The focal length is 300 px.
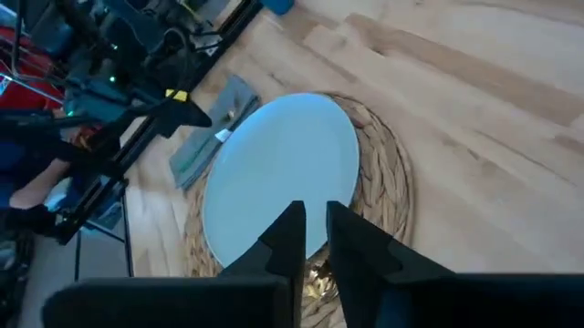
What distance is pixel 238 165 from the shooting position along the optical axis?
483 millimetres

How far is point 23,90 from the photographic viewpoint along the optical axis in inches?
87.55

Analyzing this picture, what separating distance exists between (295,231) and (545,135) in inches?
11.71

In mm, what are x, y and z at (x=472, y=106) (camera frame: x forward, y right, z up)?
(313, 195, 62)

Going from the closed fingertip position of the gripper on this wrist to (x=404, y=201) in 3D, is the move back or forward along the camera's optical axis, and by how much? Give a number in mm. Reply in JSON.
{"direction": "forward", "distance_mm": 199}

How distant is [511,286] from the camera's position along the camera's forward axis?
1.37 inches

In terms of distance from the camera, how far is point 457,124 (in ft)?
1.031

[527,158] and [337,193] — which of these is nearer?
[527,158]

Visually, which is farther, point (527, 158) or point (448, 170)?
point (448, 170)

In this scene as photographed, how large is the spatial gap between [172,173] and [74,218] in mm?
442

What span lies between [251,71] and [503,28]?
42.9 centimetres

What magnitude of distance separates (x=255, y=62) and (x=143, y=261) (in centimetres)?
45.6

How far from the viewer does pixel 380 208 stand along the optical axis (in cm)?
31.8

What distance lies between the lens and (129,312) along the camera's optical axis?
0.117 feet

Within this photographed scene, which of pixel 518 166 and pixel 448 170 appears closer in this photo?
pixel 518 166

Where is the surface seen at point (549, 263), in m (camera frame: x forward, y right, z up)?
(0.228, 0.203, -0.077)

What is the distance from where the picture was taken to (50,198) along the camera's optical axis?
52.42 inches

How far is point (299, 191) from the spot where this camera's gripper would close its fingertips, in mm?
280

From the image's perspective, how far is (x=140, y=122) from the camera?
2.728ft

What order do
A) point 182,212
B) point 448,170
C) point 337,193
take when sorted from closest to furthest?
point 448,170, point 337,193, point 182,212

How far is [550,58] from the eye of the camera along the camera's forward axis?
28.6 cm

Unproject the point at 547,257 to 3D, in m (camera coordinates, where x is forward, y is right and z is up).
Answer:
(0.230, 0.203, -0.073)

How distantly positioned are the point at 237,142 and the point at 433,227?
326 mm

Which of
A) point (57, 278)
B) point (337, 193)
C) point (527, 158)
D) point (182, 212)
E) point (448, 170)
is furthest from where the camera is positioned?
point (57, 278)

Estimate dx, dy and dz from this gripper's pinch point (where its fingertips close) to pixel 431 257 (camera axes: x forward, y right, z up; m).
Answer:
(0.170, 0.124, -0.070)

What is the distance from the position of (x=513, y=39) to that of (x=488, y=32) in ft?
0.096

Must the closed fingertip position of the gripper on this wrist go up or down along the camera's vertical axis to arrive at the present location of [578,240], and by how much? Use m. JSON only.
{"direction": "down", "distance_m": 0.039}
